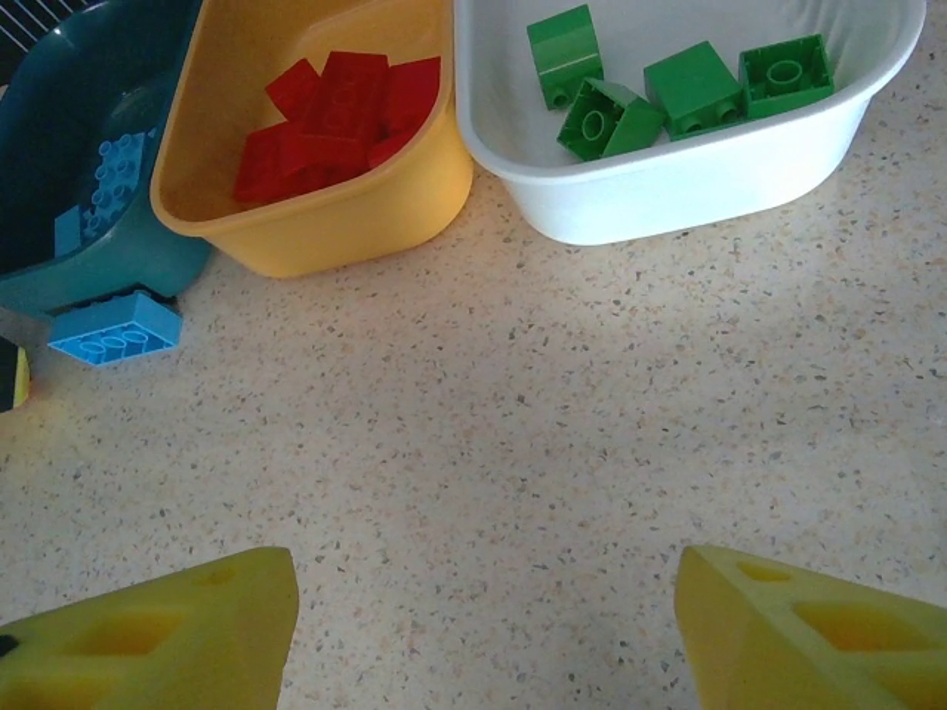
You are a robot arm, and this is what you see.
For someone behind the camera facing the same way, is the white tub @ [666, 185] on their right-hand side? yes
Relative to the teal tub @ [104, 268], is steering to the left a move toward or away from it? toward
